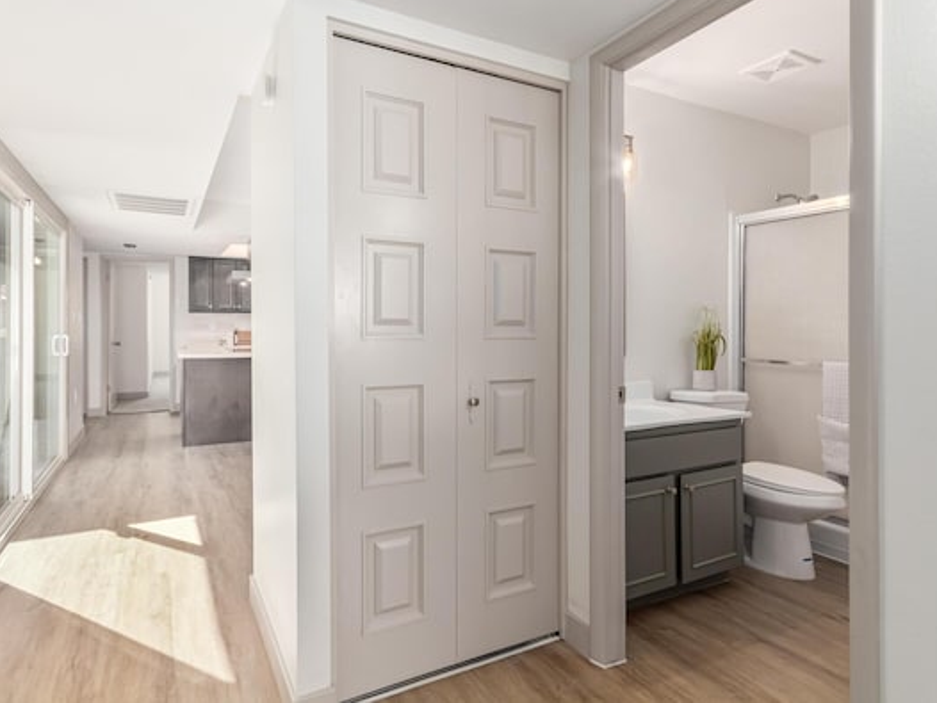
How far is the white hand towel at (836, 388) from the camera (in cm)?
294.5
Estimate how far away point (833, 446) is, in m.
2.93
